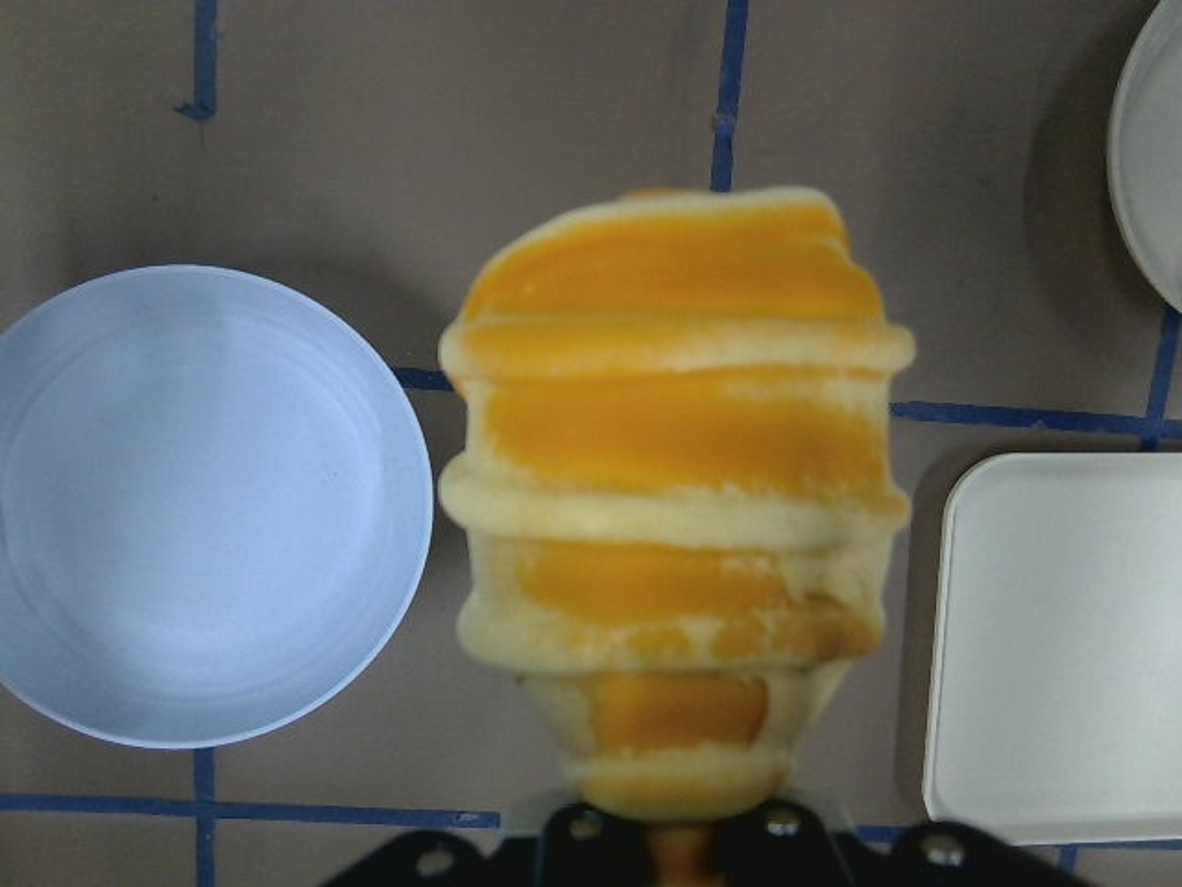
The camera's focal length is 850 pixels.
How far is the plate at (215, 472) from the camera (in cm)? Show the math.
Real size ~ 21.9 cm
Edge pixels: (216, 268), (216, 743)
Size in pixels = 743 - 268 = 475 px
Distance = focal length * real size / size in pixels = 850 * 21.9 / 475 = 39.2 cm
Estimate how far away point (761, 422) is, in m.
0.107
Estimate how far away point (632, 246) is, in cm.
11.3
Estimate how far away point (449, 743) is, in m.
0.458
